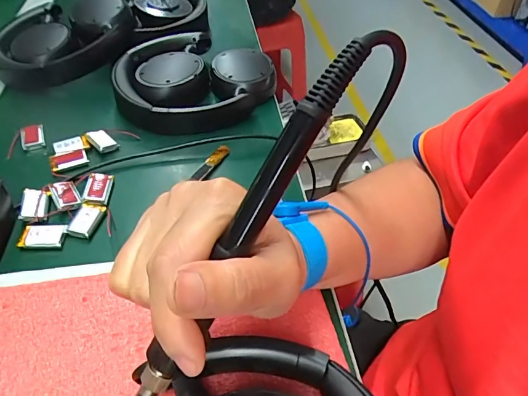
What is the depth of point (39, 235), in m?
0.305
